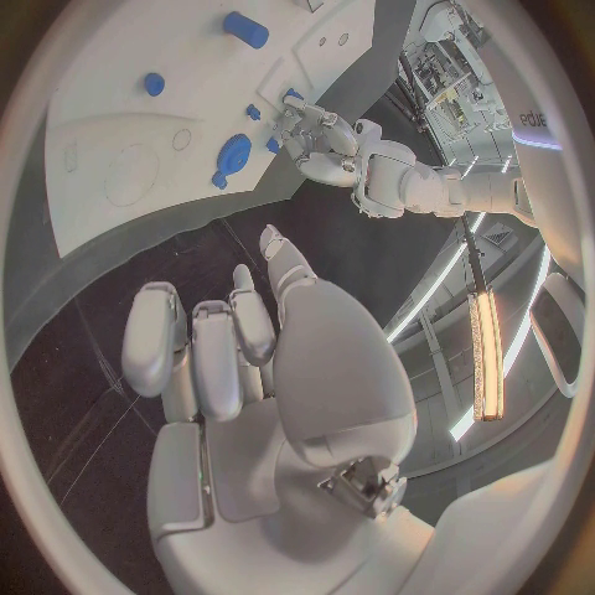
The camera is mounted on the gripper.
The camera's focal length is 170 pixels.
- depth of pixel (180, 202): 210 mm
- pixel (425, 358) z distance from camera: 2127 mm
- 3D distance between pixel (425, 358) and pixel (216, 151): 3152 mm
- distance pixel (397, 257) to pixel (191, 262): 1390 mm
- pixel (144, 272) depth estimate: 584 mm
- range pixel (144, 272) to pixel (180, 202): 621 mm
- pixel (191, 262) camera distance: 775 mm
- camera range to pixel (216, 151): 193 mm
